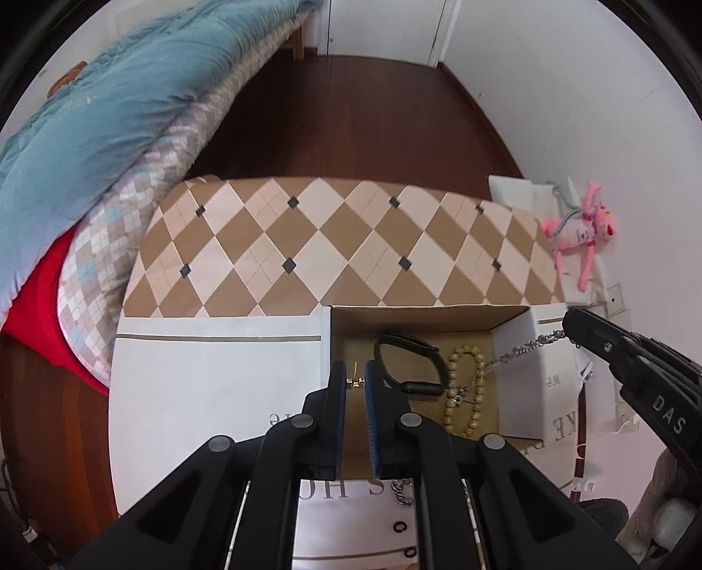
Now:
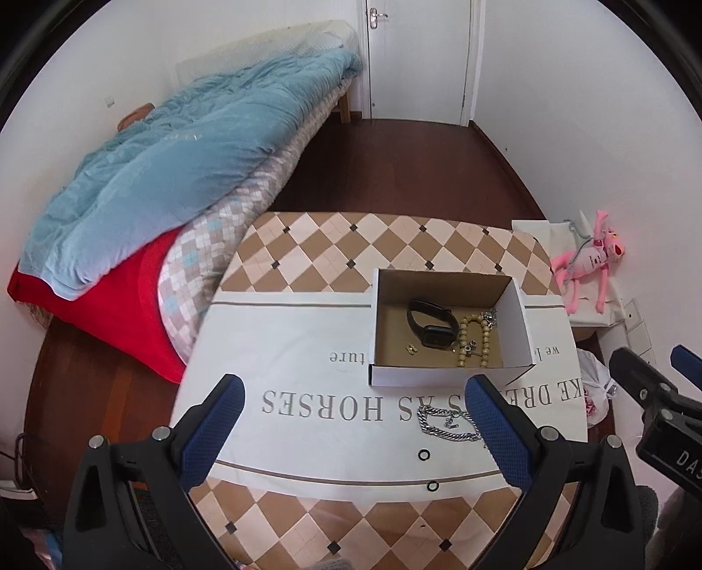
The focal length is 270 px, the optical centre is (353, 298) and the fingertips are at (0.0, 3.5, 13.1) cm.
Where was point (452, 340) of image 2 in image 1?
[438, 395]
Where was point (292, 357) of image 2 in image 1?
[219, 420]
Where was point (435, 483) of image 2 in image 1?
[413, 549]
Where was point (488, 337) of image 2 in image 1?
[483, 379]
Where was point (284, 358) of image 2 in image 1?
[209, 420]
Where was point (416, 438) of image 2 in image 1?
[390, 512]
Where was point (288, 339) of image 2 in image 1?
[211, 392]
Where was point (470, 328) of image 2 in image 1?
[461, 364]
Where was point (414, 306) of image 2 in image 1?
[385, 341]
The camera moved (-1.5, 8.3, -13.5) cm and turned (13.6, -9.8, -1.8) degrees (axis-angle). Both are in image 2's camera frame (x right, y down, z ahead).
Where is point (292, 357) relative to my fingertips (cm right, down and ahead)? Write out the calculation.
Match in image 1: (219, 420)
Lens distortion: too large to triangulate
Depth by eye ≈ 33.0 cm
Right of the camera ≈ -7.6 cm
Down from the camera ≈ 7.5 cm
Offset = (right, down, depth) − fingertips = (-7.6, 7.5, 33.0) − (0.0, 3.5, 13.1) = (-7.6, 4.0, 19.9) cm
Is that point where the fingertips would close? no
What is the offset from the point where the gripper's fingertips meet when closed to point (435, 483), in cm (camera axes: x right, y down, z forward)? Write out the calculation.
Match in image 1: (413, 549)
Lens distortion: too large to triangulate
Depth by eye ≈ 23.4 cm
Right of the camera ≈ 9.0 cm
Down from the camera ≈ 20.3 cm
Offset = (right, down, depth) − fingertips = (9.0, 20.3, 23.4) − (0.0, 3.5, 13.1) = (9.0, 16.8, 10.3) cm
Is that point where the fingertips would close? no
